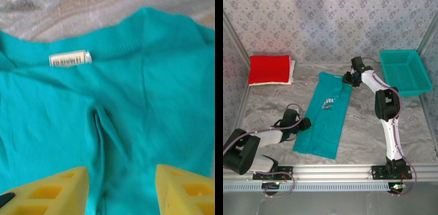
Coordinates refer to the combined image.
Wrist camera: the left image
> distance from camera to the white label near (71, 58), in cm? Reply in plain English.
The white label near (71, 58) appears at a camera distance of 14.9 centimetres.
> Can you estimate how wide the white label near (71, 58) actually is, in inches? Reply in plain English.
The breadth of the white label near (71, 58) is about 0.4 inches.
